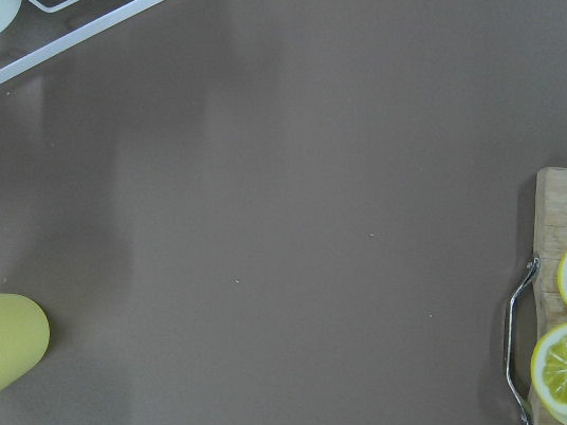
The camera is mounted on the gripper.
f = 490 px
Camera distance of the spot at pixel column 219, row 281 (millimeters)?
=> 353 millimeters
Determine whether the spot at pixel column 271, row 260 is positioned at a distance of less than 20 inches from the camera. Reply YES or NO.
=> YES
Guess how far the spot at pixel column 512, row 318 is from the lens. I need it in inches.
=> 13.2 inches
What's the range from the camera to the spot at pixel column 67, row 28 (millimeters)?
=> 371 millimeters
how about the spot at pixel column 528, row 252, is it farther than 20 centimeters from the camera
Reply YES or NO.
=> YES
